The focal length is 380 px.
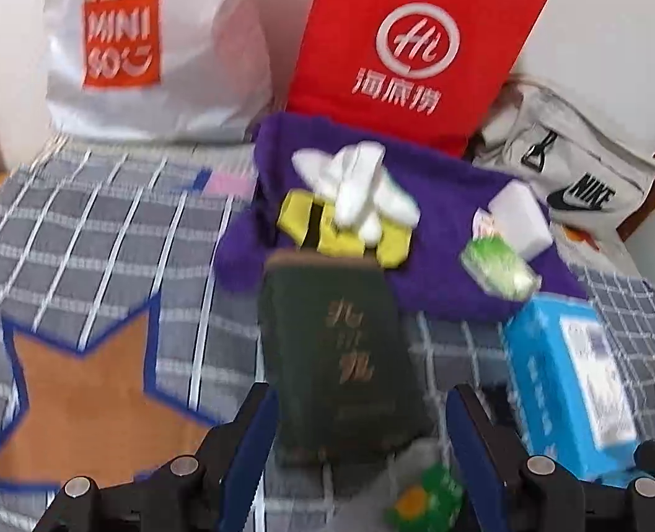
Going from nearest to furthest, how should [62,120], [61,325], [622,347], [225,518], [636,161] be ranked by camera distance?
[225,518] → [61,325] → [62,120] → [622,347] → [636,161]

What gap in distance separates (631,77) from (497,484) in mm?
720

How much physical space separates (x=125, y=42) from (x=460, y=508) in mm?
433

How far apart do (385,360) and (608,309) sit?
40.2cm

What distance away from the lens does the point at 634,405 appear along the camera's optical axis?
0.955 feet

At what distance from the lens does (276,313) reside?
0.683 ft

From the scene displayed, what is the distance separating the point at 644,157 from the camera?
0.43 metres

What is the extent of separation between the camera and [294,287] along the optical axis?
219 mm

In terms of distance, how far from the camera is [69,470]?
0.16 m

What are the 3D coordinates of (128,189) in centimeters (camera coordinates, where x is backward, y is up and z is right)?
(-31.1, 7.2, -18.3)

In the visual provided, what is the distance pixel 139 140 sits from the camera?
0.35m

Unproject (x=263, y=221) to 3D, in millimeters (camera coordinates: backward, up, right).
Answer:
(-285, 34, -49)

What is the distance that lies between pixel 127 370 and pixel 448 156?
40.2 centimetres

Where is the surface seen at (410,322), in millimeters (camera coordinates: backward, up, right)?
(-301, -46, 67)

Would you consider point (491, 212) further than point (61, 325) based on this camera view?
Yes

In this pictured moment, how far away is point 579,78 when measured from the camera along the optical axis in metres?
0.46

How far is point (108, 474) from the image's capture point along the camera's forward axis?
0.557 feet

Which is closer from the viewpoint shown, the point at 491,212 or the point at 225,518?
the point at 225,518

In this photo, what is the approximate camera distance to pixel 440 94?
387 mm

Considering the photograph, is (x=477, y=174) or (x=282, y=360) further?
(x=477, y=174)

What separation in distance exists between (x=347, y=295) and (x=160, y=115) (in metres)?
0.26

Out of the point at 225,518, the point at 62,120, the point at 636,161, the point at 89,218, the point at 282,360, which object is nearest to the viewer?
the point at 225,518

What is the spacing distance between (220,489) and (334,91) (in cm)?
40.7
